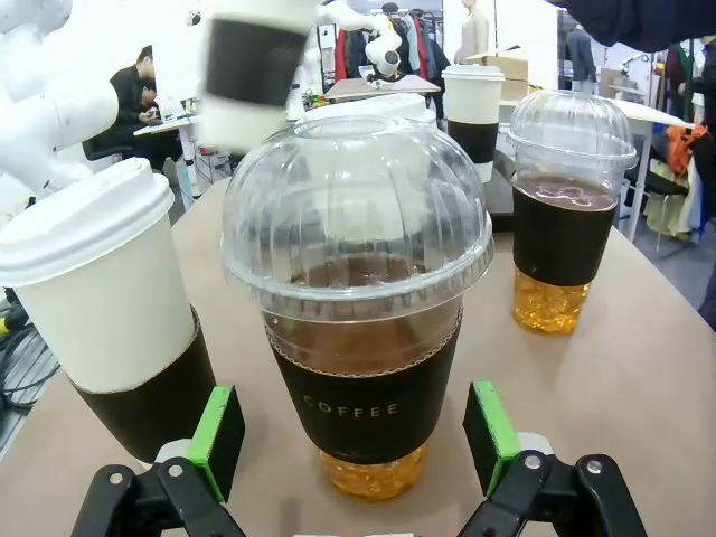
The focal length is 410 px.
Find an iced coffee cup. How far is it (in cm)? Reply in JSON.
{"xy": [356, 243], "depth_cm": 10.0}
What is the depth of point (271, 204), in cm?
10.5
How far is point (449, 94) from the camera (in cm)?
51.3
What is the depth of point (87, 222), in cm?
11.5
